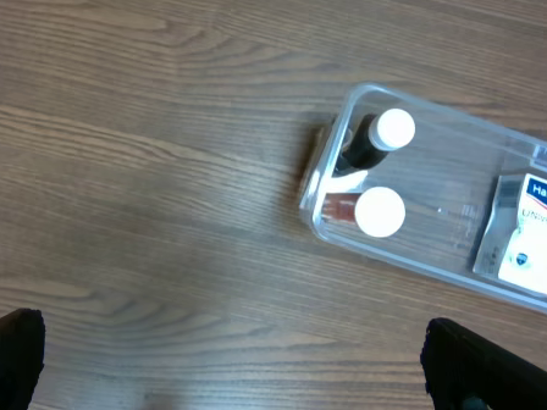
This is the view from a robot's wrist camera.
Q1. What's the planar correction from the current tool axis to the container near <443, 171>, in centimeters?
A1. right: 22.5, down: 9.4

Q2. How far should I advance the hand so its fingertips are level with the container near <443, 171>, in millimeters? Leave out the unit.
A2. 317

